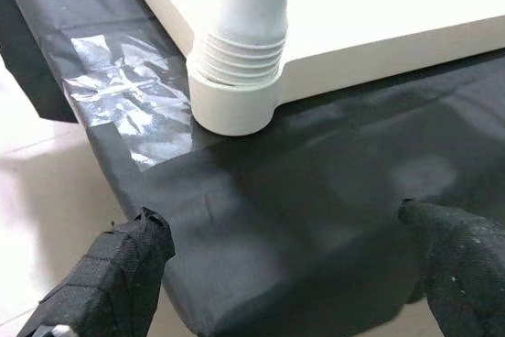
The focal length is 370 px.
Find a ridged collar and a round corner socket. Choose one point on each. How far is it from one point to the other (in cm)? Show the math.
Ridged collar: pixel (242, 59), depth ≈ 20.5 cm
Round corner socket: pixel (233, 108), depth ≈ 22.7 cm
Gap in the image plane ≈ 2.4 cm
Depth gap = 22.7 - 20.5 = 2.2 cm
Straight-line distance = √(gap in the image plane² + depth gap²) = √(2.4² + 2.2²) = 3.3 cm
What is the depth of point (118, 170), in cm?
22.6
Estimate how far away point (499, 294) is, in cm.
6.7
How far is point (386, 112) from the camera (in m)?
0.288
